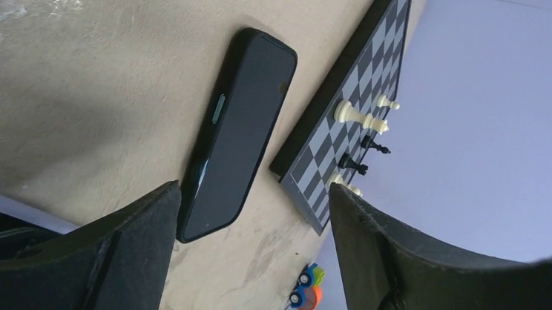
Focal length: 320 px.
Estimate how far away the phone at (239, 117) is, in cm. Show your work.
Actual size ≈ 15.0 cm
Opposite edges: (194, 239), (270, 36)
Size in pixels = √((270 − 194)² + (239 − 36)²) = 217 px
Depth = focal length × actual size ÷ size in pixels = 320 × 15.0 ÷ 217 = 22.1 cm
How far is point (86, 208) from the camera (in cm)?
15.3
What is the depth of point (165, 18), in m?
0.147
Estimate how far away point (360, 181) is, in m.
0.724
